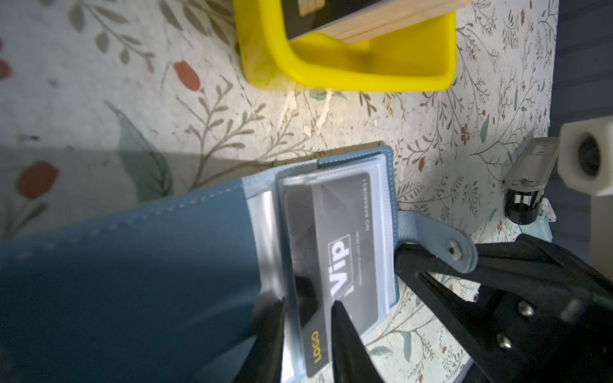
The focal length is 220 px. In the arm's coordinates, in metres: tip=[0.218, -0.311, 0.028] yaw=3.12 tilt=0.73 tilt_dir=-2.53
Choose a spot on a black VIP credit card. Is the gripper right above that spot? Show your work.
Black VIP credit card: pixel (329, 209)
Spot straight below the gripper: (305, 313)
Offset right in the picture: about 0.010 m
Offset up in the picture: about 0.042 m
Picture right, in the arm's axes = (cos(yaw), sin(yaw)) = (cos(3.12), sin(3.12)) = (-1.000, 0.022)
Picture up, in the arm's axes = (-sin(yaw), cos(yaw)) = (-0.022, -1.000)
Move = offset right * picture right + offset up * picture up = 0.010 * (-1.000, 0.022) + 0.042 * (-0.022, -1.000) = (-0.011, -0.042) m
Target = tip + move = (0.218, -0.311) + (-0.011, -0.042) = (0.207, -0.353) m
Distance to move = sqrt((-0.011)^2 + (-0.042)^2) = 0.043 m
Lined up (within 0.02 m)? 0.043 >= 0.02, so no
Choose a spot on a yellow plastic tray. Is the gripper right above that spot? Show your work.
Yellow plastic tray: pixel (407, 60)
Spot straight below the gripper: (305, 313)
Offset right in the picture: about 0.052 m
Offset up in the picture: about 0.110 m
Picture right, in the arm's axes = (cos(yaw), sin(yaw)) = (cos(3.12), sin(3.12)) = (-1.000, 0.022)
Picture up, in the arm's axes = (-sin(yaw), cos(yaw)) = (-0.022, -1.000)
Move = offset right * picture right + offset up * picture up = 0.052 * (-1.000, 0.022) + 0.110 * (-0.022, -1.000) = (-0.054, -0.109) m
Target = tip + move = (0.218, -0.311) + (-0.054, -0.109) = (0.164, -0.420) m
Distance to move = sqrt((-0.054)^2 + (-0.109)^2) = 0.122 m
Lined up (within 0.02 m)? 0.122 >= 0.02, so no
